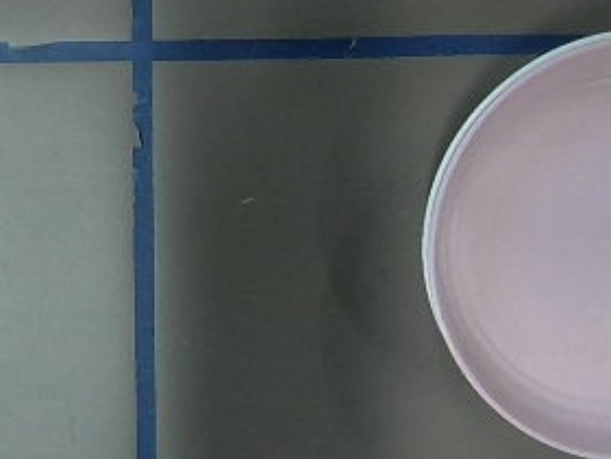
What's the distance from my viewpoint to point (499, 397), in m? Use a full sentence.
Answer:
The z-distance from the camera to point (499, 397) is 0.512 m.
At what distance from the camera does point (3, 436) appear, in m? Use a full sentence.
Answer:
The depth of point (3, 436) is 0.506 m.
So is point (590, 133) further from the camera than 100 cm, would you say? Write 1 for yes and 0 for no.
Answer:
0
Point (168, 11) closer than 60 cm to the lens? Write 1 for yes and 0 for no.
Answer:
1
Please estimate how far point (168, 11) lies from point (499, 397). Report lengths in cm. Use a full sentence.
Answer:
Taking depth into account, point (168, 11) and point (499, 397) are 24.3 cm apart.
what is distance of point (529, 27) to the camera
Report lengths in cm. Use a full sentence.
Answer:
From the lens, point (529, 27) is about 50.1 cm away.
